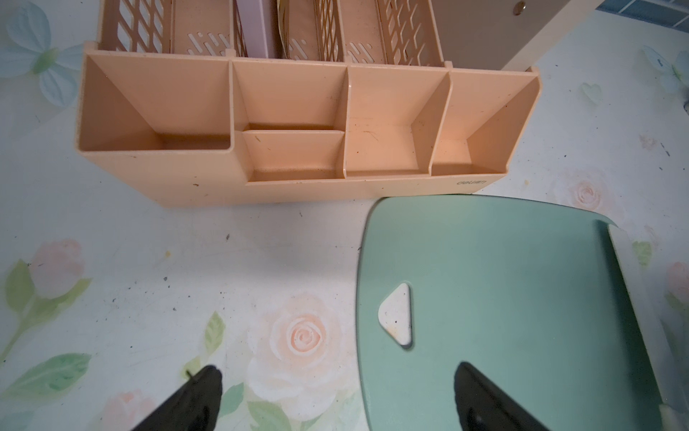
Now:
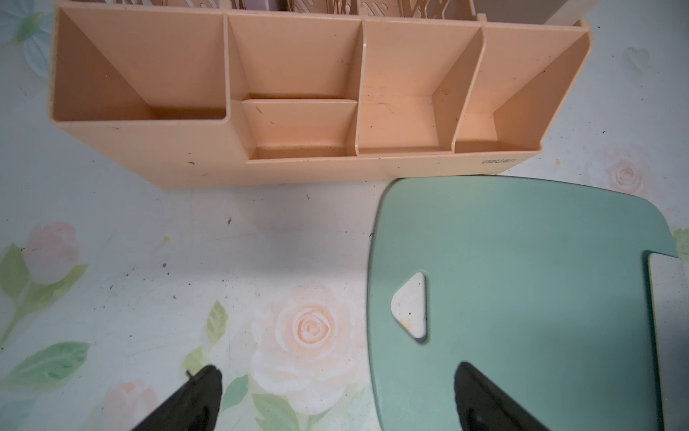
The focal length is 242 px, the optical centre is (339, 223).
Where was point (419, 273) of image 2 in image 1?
[403, 283]
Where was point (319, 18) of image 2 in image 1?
[311, 64]
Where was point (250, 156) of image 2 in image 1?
[249, 179]
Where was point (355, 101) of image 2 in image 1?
[343, 132]
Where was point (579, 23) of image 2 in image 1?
[530, 69]
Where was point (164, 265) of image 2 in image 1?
[165, 279]
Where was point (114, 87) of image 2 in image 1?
[128, 119]
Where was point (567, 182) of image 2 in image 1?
[535, 200]
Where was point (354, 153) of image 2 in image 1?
[342, 176]
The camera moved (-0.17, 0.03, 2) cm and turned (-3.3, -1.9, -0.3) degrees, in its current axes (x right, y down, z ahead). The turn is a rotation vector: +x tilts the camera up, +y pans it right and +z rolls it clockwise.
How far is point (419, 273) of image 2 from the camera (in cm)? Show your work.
Match in image 1: (403, 283)
Lens distortion: small
Corrected for the turn = (403, 283) rotated by (3.3, 1.9, 0.3) degrees = (411, 269)
Parallax in x = 411 - 419 = -8 px, too small to triangulate
Estimated depth ≈ 22.5 cm
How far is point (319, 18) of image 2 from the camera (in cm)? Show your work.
Match in image 1: (311, 64)
Lens distortion: small, but non-square pixels can throw off triangulation
Estimated depth ≈ 14.1 cm
